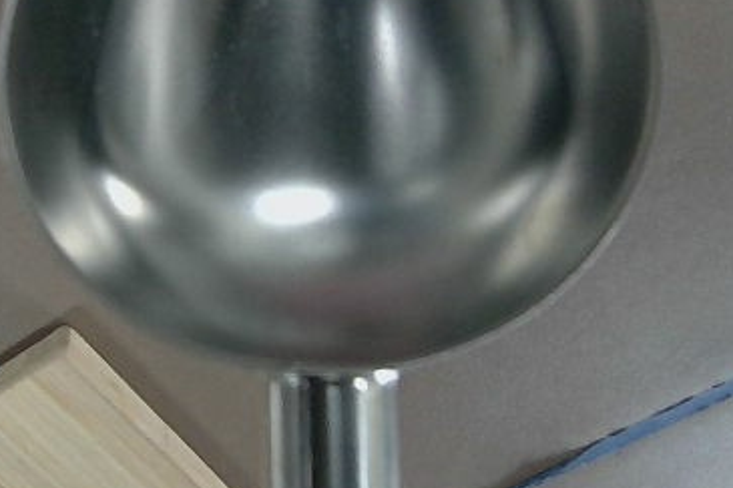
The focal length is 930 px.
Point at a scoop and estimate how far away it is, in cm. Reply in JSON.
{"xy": [326, 89], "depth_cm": 10.7}
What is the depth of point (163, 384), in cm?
39.3
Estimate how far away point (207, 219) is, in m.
0.108
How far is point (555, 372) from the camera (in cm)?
41.1
